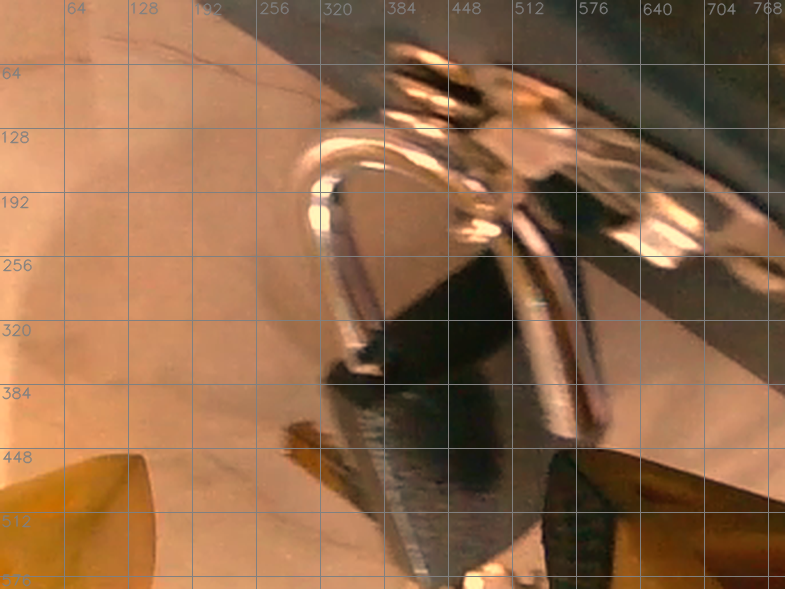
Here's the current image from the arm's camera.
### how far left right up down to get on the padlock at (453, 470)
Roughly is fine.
11 mm to the right, 2 mm up

